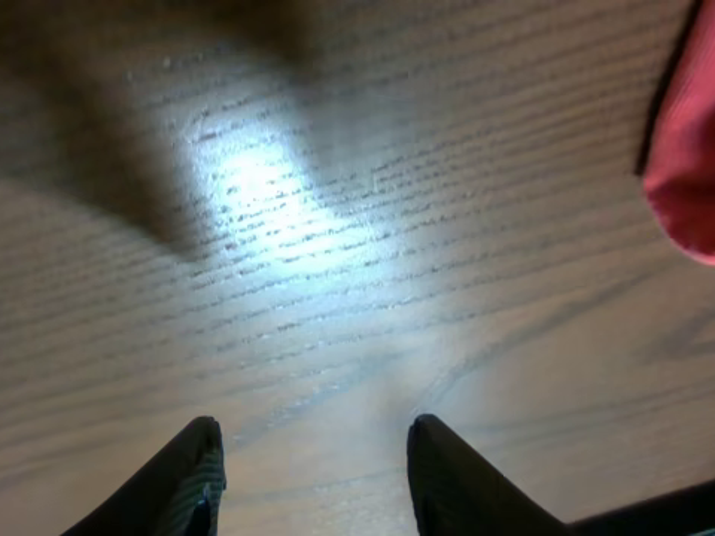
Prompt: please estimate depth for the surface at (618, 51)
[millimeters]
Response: 102 millimeters

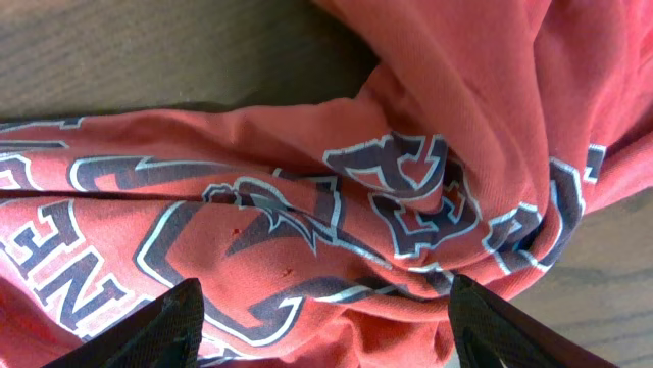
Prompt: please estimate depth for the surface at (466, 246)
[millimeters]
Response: 114 millimeters

